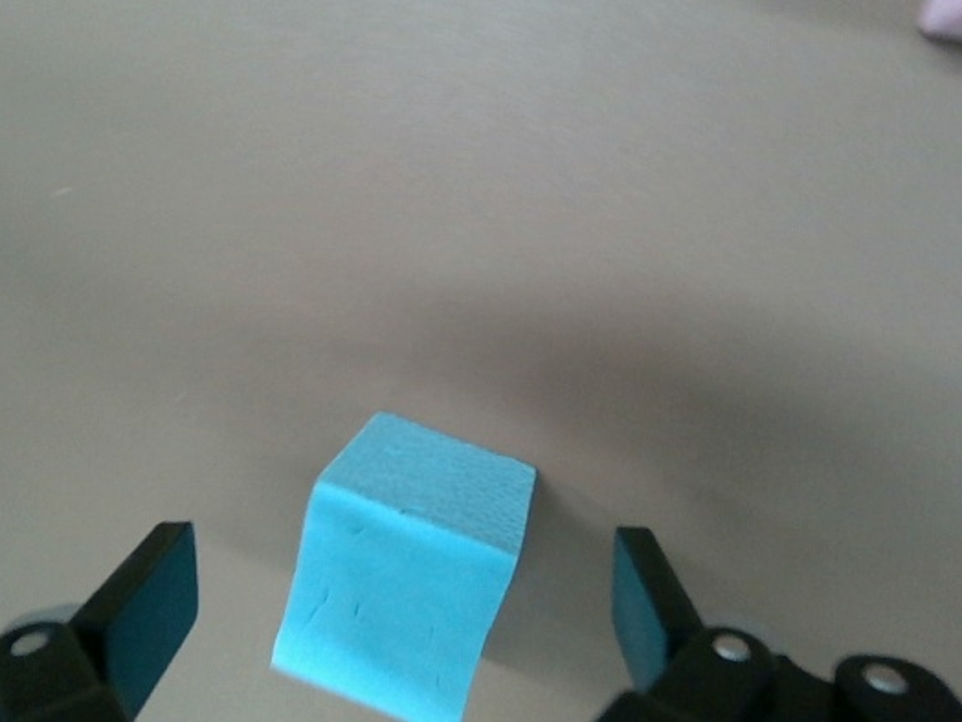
Q1. Distance of the resting block at (x=413, y=528) from the gripper fingertips? In millimeters, please. Say it as you would aloud.
A1. Thirty-five millimetres.

